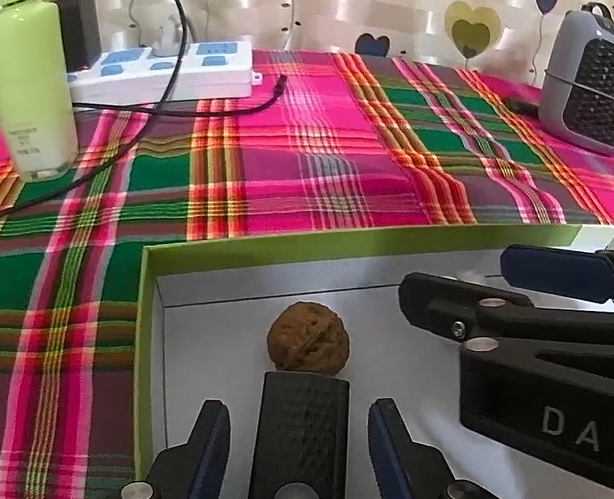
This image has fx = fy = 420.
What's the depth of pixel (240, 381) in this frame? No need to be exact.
About 14 centimeters

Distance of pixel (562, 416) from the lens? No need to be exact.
About 6 centimeters

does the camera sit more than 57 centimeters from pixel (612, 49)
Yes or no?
No

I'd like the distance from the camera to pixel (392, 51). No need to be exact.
About 44 centimeters

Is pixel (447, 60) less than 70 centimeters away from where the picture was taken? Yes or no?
Yes

